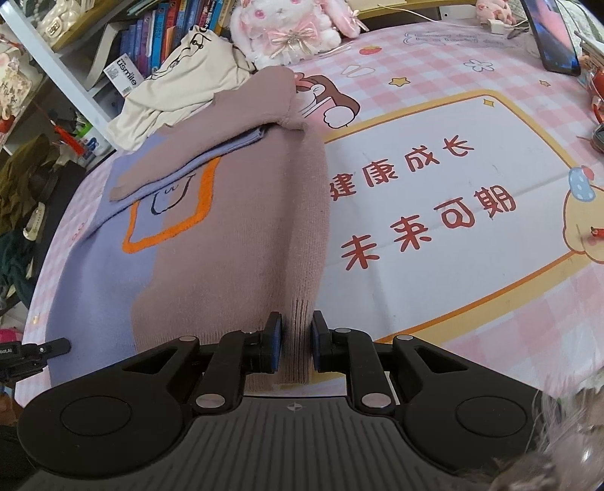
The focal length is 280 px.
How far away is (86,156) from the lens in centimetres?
63.6

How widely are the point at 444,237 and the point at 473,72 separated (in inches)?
10.08

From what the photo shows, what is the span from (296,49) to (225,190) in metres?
0.31

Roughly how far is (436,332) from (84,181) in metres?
0.80

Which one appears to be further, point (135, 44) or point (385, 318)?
point (135, 44)

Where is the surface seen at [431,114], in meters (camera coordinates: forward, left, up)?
(0.225, -0.133, 0.133)

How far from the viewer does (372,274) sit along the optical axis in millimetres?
172

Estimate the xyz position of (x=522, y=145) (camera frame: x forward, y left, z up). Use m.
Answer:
(0.169, -0.197, 0.091)

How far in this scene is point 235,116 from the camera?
1.047 feet

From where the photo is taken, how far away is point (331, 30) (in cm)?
36.2

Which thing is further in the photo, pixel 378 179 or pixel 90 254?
pixel 90 254

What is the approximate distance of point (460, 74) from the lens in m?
0.24

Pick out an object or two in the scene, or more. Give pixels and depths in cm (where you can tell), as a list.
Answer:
- cream garment (181, 87): 44.4 cm
- pink-and-white plush toy (287, 27): 34.6 cm
- phone (554, 37)

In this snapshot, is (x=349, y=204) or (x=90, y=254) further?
(x=90, y=254)

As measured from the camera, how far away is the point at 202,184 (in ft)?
0.93

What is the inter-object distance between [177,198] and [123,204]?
0.376 ft

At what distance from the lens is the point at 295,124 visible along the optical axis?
263 millimetres

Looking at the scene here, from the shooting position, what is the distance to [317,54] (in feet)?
1.29
